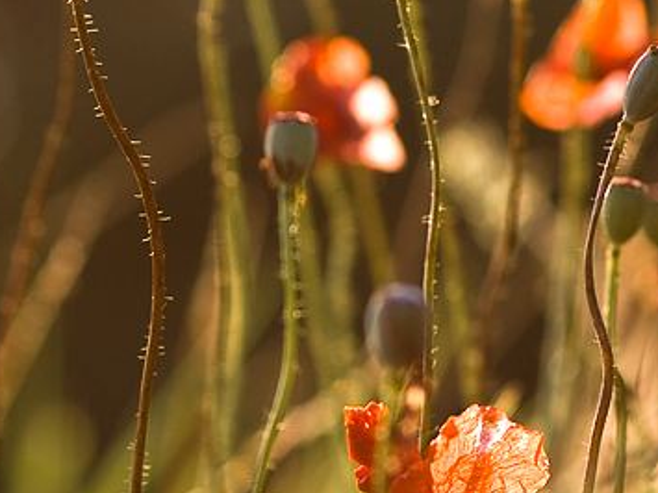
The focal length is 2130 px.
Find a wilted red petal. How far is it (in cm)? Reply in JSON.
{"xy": [484, 464], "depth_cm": 41.1}
